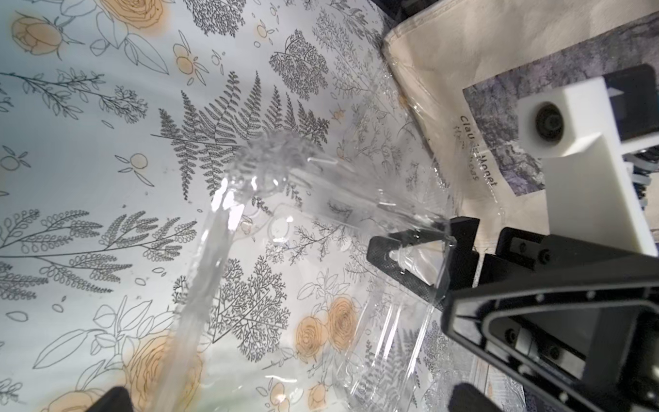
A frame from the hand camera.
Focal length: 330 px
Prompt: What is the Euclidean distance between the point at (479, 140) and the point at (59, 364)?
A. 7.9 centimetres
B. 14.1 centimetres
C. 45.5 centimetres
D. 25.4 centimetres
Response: C

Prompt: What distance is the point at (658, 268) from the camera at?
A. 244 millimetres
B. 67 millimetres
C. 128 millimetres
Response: C

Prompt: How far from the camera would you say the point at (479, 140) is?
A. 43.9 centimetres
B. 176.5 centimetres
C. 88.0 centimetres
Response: A

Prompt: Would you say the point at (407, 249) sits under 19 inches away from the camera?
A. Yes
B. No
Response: A

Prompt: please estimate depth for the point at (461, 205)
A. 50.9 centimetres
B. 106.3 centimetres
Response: A

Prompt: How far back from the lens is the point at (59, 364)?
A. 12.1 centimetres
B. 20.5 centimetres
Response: A

